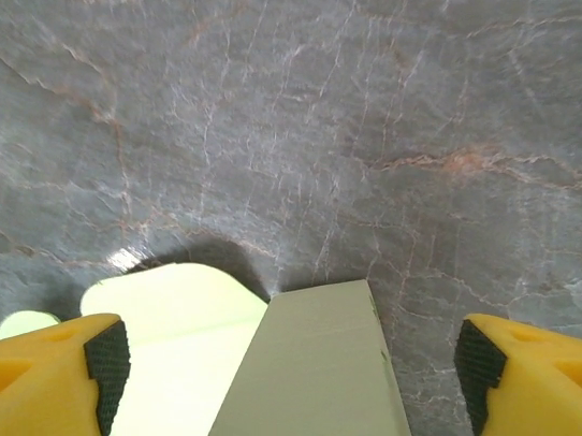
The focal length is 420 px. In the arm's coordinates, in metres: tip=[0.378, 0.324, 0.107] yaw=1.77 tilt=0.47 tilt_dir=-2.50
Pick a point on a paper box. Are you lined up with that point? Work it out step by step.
Paper box: at (318, 361)
Where the gripper would land: (334, 251)
Error right in the picture ~ 0.003 m
Error up in the picture ~ -0.014 m
Picture right, in the arm's axes = (cos(yaw), sin(yaw)) = (cos(1.77), sin(1.77)) = (-0.198, 0.980)
Picture up, in the arm's axes = (-sin(yaw), cos(yaw)) = (-0.980, -0.198)
Move = error right * picture right + error up * picture up = 0.003 * (-0.198, 0.980) + (-0.014) * (-0.980, -0.198) = (0.013, 0.006) m
Target = tip + move = (0.378, 0.324) + (0.013, 0.006) = (0.391, 0.330) m
Distance to move = sqrt(0.013**2 + 0.006**2) = 0.014 m
Lined up (within 0.02 m)? 0.014 < 0.02, so yes
